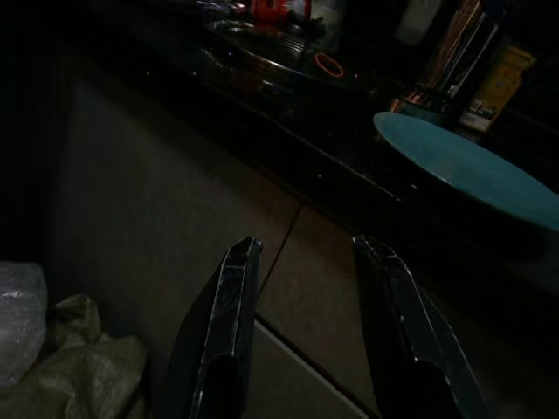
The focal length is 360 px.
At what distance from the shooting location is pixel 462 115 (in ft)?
1.823

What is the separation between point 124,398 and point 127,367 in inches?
1.63

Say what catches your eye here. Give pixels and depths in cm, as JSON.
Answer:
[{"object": "lid", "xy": [279, 62], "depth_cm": 45.6}, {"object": "plate", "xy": [471, 167], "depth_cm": 36.9}]

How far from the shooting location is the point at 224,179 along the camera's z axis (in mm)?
397

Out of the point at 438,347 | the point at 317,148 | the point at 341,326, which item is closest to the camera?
the point at 438,347

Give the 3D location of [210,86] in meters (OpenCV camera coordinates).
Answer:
(-0.070, -0.118, 0.345)

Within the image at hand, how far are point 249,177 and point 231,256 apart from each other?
0.939ft

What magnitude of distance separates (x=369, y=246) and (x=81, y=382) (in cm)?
52.9

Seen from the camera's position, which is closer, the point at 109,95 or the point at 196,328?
the point at 196,328

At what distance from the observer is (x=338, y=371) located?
15.16 inches

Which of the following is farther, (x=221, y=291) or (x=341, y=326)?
(x=341, y=326)

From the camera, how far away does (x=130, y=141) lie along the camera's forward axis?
465mm

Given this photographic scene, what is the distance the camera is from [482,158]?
0.390 metres

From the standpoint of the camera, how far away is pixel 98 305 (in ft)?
2.042

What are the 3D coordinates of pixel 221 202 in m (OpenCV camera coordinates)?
(-0.070, -0.006, 0.409)

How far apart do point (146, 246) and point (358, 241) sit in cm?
45.9

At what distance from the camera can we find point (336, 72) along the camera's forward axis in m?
0.505

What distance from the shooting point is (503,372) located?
0.292 metres
